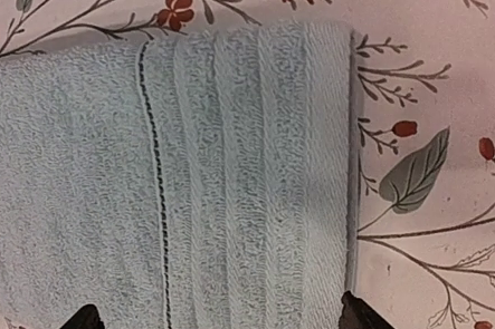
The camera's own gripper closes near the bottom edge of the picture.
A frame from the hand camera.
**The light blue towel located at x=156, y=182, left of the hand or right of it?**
Left.

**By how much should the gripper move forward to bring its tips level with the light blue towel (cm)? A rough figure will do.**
Approx. 7 centimeters.

